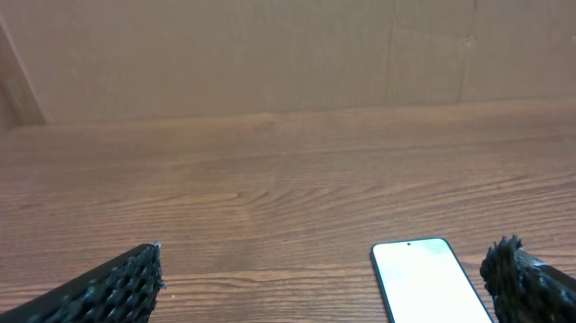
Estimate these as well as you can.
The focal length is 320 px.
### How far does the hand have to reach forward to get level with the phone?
116 millimetres.

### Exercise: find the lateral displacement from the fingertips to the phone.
96 millimetres right.

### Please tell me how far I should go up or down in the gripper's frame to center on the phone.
151 millimetres down.

